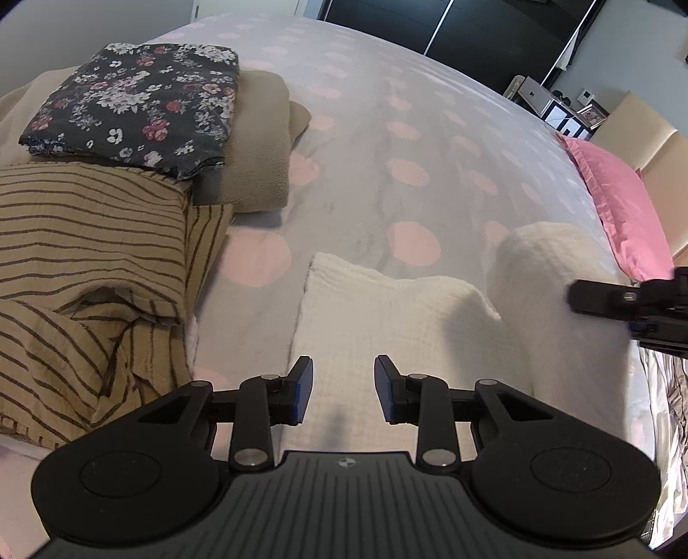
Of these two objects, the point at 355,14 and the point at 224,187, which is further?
the point at 355,14

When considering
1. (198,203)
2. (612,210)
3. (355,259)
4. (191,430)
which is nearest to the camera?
(191,430)

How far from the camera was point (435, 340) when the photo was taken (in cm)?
30.6

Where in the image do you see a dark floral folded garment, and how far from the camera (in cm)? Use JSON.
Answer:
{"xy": [133, 108], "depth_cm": 22.5}

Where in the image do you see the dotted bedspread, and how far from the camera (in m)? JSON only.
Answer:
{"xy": [387, 129], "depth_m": 0.532}

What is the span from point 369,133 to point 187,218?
0.374 meters

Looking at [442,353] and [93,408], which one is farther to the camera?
[442,353]

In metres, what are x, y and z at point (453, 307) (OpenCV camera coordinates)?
(0.117, 0.017, 0.338)

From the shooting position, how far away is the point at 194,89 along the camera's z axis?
25.9 centimetres

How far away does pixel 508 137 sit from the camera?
79.5 cm

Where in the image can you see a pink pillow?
(619, 202)

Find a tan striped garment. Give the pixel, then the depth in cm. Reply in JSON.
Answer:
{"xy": [86, 267], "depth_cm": 13.5}

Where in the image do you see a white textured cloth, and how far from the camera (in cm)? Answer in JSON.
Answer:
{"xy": [387, 327], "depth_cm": 29.9}

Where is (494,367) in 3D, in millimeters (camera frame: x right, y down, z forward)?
(154, 79, 305)

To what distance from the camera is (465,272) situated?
0.381m

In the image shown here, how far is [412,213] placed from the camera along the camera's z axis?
0.408 metres

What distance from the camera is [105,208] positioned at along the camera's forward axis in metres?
0.171

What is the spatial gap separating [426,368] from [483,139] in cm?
67.0

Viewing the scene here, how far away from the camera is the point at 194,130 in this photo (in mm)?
241

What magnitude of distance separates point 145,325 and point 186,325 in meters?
0.048

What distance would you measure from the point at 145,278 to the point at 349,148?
38.2 centimetres

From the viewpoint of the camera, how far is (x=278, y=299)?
0.915ft
